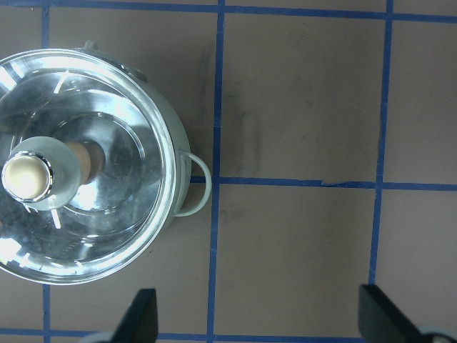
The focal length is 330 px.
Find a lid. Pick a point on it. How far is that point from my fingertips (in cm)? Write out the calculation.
Where the fingertips would meet: pixel (255, 293), depth: about 16.0 cm
Lid: pixel (66, 96), depth: about 38.8 cm
Forward = object depth - fingertip depth = 38.8 - 16.0 = 22.8 cm
Right of the fingertips: about -20.7 cm
Down from the fingertips: about -14.6 cm
Total distance = sqrt(forward^2 + right^2 + down^2) = sqrt(22.8^2 + (-20.7)^2 + (-14.6)^2) = 34.1 cm
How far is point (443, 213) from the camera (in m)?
0.485
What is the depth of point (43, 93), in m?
0.378
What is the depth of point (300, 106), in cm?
46.9
